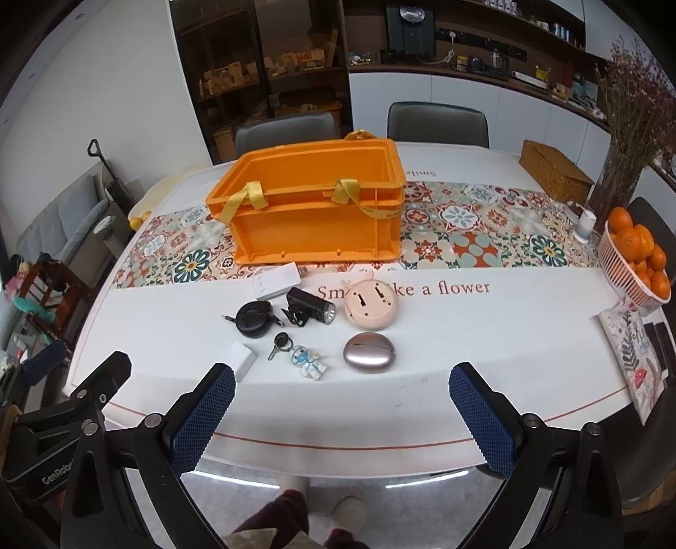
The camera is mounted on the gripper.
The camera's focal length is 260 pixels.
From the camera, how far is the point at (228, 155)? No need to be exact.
134 centimetres
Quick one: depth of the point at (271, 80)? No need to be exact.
98 centimetres
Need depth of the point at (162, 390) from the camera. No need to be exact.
31 centimetres
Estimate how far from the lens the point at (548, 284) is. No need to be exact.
36 centimetres
